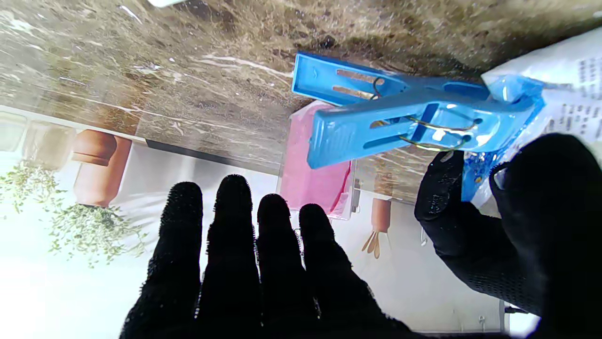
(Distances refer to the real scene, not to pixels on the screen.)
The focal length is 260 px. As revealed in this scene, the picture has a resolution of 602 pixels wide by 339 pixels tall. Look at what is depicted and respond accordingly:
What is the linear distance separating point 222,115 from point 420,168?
30.0 centimetres

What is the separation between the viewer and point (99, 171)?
554 millimetres

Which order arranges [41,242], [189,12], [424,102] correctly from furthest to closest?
[41,242], [189,12], [424,102]

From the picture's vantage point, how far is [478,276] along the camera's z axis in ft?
0.656

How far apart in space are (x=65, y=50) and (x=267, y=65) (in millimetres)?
189

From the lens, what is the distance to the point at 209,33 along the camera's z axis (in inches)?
6.83

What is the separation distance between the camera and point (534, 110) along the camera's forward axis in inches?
5.59

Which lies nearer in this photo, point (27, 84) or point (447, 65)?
point (447, 65)

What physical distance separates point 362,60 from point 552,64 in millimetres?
98

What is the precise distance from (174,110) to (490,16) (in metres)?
0.327

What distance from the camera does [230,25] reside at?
16.2cm

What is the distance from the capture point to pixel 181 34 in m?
0.179

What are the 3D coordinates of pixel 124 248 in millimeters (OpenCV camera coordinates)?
(-365, 174, 557)

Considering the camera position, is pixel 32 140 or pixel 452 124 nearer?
pixel 452 124

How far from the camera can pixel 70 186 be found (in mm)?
532

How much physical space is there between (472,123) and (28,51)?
375 millimetres

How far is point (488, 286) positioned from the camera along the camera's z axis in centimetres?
19.7

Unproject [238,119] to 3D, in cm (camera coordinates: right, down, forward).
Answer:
(-6.8, -6.1, 32.3)

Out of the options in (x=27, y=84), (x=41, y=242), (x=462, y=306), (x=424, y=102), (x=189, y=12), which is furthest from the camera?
(x=462, y=306)

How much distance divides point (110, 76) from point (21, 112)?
431mm

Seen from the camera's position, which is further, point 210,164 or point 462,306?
point 462,306

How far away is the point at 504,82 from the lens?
14.3 centimetres

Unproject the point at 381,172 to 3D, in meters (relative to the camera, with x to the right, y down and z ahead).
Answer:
(0.158, 0.007, 0.458)
